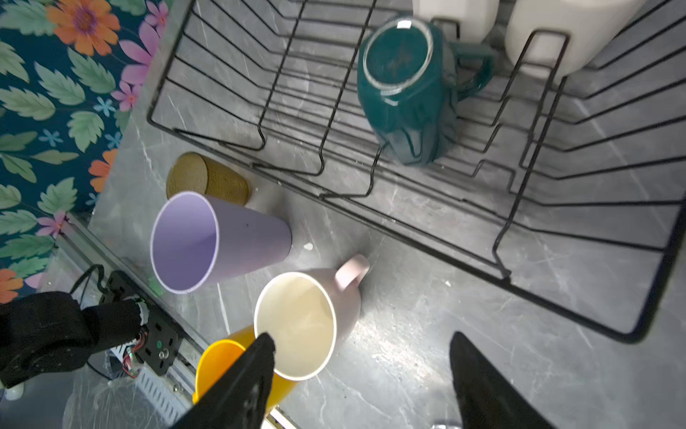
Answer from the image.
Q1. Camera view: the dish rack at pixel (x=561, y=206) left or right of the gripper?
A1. right

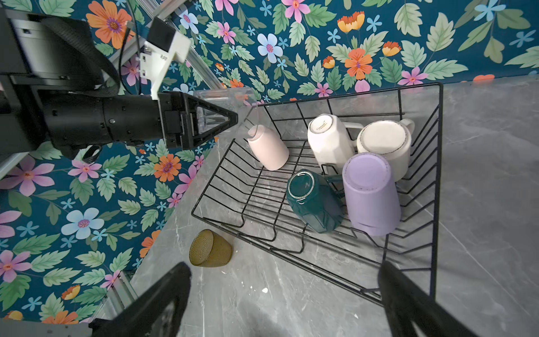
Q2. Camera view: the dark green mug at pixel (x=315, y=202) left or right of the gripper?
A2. right

